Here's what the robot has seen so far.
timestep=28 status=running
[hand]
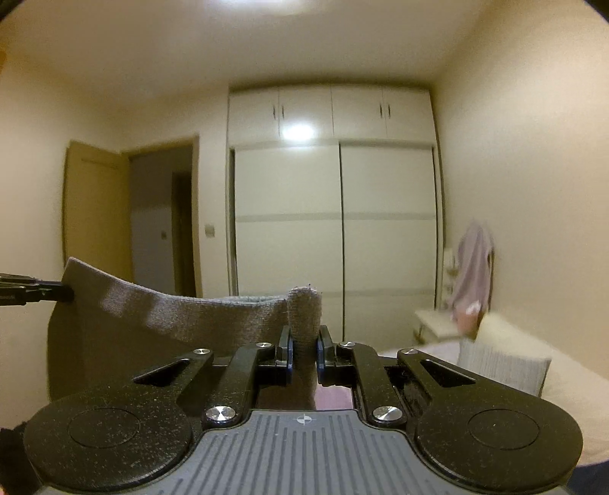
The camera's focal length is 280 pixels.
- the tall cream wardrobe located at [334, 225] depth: 2.33 m.
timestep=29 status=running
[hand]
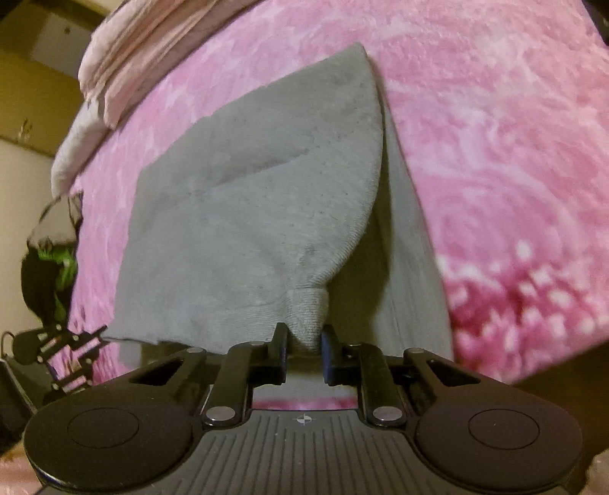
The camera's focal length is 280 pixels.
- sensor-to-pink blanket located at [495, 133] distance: 0.17 m.
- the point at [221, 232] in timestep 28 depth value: 2.41 m.
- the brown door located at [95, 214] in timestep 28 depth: 2.15 m.
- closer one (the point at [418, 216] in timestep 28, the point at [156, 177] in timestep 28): The point at [418, 216] in timestep 28.
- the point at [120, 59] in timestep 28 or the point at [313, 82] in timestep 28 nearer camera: The point at [120, 59] in timestep 28.
